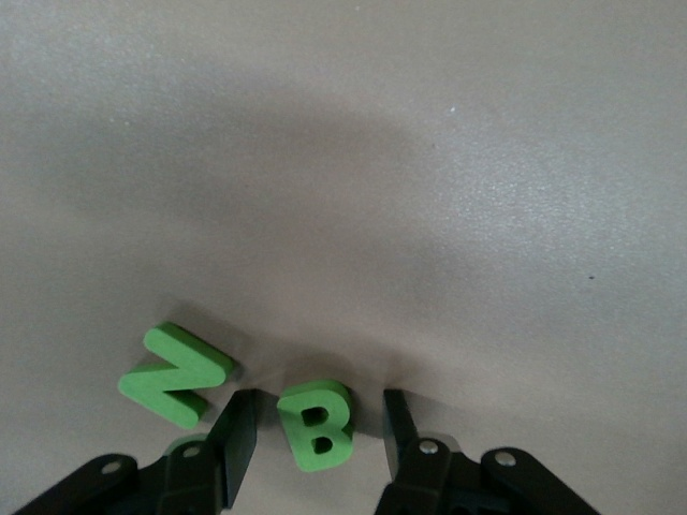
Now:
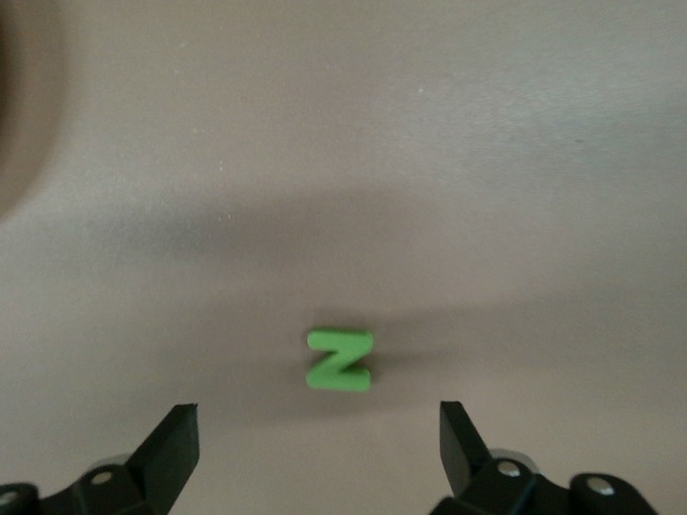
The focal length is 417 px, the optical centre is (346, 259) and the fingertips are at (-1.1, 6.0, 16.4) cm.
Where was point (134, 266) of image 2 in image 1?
out of view
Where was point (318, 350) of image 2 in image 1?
[155, 354]
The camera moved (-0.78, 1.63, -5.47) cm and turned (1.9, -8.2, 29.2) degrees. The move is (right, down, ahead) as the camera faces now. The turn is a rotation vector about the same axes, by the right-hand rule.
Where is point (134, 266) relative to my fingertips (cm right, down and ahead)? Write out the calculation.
In image 1: out of view, so can't triangulate
Depth by eye: about 20.8 cm
Right of the camera = (x - centre x) * depth / focal length = (134 - 346) * 20.8 / 417 = -10.6 cm
Down from the camera = (y - centre y) * depth / focal length = (266 - 259) * 20.8 / 417 = 0.3 cm
Offset = (right, down, depth) - fingertips = (-10.6, 0.3, 20.8) - (-1.1, 6.0, 16.4) = (-9.5, -5.7, 4.4) cm
Between the fingers? no
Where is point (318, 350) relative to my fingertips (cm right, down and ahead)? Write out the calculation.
In image 1: (155, 354)
Lens distortion: small
Without the rotation = (155, 354) rotated by (-1.9, 8.2, -29.2) degrees = (289, 428)
Parallax in y = 428 - 350 = 78 px
Pixels from centre = 428 - 259 = 169 px
Depth = (focal length * move down - pixels from centre * move ahead) / parallax = (417 * 1.63 - 169 * (-5.47)) / 78 = (679.71 - (-924.43)) / 78 = 1604.14 / 78 = 20.6 cm
Right of the camera = (x - centre x) * depth / focal length = (318 - 346) * 20.6 / 417 = -1.4 cm
Down from the camera = (y - centre y) * depth / focal length = (350 - 259) * 20.6 / 417 = 4.5 cm
Offset = (right, down, depth) - fingertips = (-1.4, 4.5, 20.6) - (-1.1, 6.0, 16.4) = (-0.3, -1.5, 4.2) cm
Between the fingers? no
